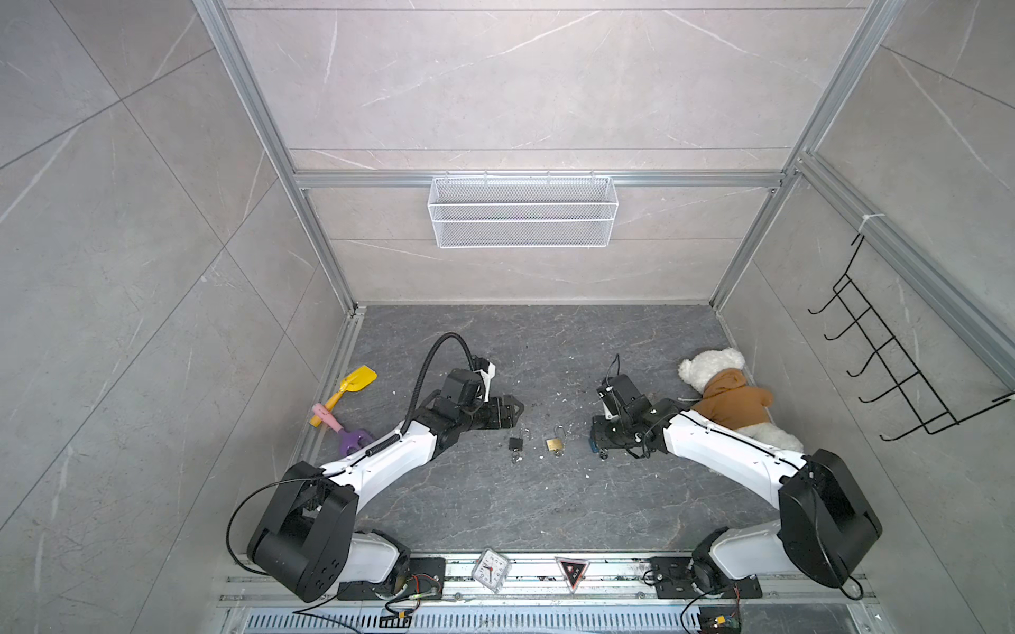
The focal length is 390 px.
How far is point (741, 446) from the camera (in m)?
0.516
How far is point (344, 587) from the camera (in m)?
0.735
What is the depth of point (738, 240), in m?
1.090
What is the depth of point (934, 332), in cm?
63.1
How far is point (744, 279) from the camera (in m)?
1.166
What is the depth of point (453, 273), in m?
1.188
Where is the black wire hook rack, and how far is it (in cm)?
(891, 389), 66.5 cm
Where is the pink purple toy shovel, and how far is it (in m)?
(345, 438), 0.940 m
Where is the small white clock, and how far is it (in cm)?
(491, 569), 74.5 cm
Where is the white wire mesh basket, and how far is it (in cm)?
(461, 218), 95.6 cm
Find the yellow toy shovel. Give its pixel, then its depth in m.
(365, 375), 1.055 m
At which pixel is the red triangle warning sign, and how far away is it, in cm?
(574, 568), 75.8 cm
